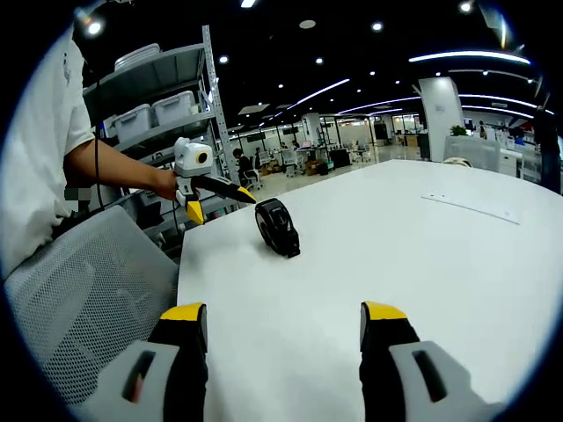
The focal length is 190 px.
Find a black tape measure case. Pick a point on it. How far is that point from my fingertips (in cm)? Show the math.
Where the fingertips would meet: at (289, 302), depth ≈ 12.5 cm
Black tape measure case: at (278, 232), depth ≈ 29.6 cm
Ahead = object depth - fingertip depth = 29.6 - 12.5 = 17.1 cm
Right of the fingertips ≈ -1.3 cm
Down from the fingertips ≈ -3.8 cm
Total distance = sqrt(ahead^2 + right^2 + down^2) = sqrt(17.1^2 + (-1.3)^2 + (-3.8)^2) = 17.6 cm
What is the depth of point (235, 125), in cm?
509.4
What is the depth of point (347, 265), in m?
0.246
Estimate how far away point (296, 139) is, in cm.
548.4
